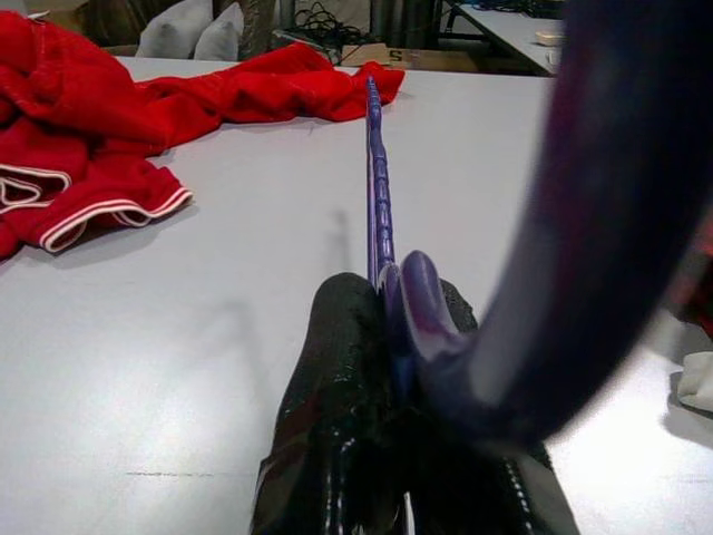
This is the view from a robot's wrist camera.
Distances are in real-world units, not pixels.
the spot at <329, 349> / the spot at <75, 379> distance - 0.196 metres
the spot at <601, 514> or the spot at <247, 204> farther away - the spot at <247, 204>
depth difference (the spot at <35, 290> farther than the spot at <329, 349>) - 0.190 metres
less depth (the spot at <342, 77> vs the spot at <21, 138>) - the spot at <21, 138>
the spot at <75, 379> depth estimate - 0.210 metres
